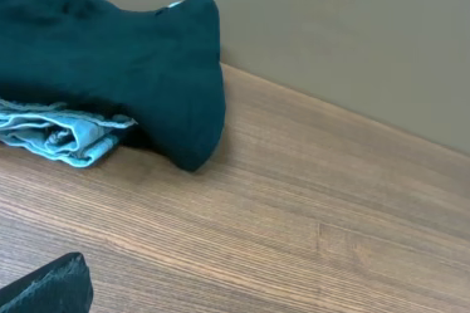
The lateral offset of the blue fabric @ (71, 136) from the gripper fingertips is 181 mm left.
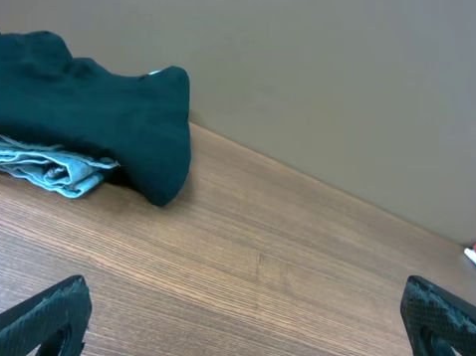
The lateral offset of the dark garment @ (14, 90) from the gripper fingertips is 231 mm left.
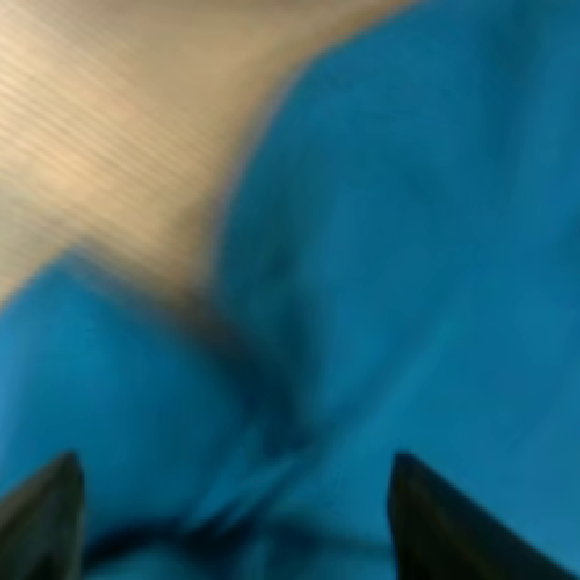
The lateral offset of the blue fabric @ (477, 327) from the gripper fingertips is 112 mm right.
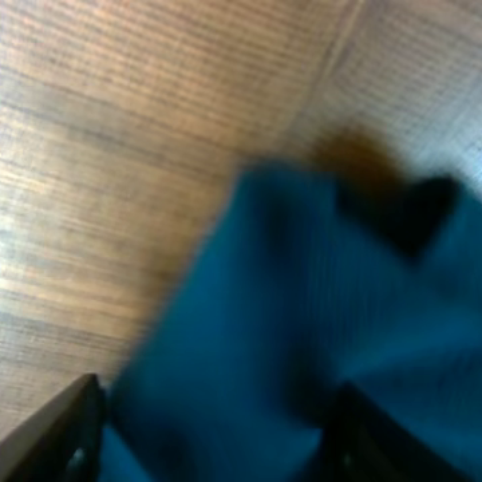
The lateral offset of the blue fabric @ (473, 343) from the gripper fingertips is 75 mm right.
